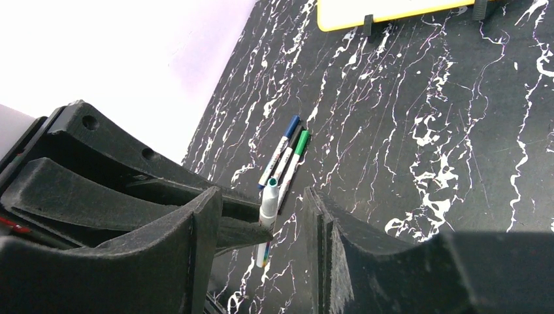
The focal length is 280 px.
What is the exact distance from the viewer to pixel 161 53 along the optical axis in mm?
695

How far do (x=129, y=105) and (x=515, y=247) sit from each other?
0.751 meters

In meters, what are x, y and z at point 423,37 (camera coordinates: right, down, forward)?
(0.203, -0.171, 0.392)

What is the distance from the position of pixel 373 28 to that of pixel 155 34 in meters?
0.508

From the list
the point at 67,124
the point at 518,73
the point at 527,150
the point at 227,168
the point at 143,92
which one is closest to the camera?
the point at 67,124

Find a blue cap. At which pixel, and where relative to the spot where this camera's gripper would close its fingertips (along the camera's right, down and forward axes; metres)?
(291,125), offset (0.033, -0.077, 0.339)

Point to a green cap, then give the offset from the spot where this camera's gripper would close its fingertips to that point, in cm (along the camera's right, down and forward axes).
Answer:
(301, 140), offset (4.7, -4.9, 30.9)

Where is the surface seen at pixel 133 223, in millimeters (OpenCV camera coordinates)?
(-69, 30, 134)

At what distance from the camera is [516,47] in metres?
0.308

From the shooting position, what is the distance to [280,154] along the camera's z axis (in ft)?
1.613

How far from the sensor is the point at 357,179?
37.5cm

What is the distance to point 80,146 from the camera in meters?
0.135

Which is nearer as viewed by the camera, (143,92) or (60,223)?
(60,223)

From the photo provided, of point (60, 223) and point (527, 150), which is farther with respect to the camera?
point (527, 150)

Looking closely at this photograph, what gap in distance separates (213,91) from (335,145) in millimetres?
463

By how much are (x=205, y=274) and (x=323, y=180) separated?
12.18 inches

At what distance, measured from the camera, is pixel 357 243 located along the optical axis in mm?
72

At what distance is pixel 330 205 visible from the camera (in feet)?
0.368

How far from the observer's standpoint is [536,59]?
291 millimetres
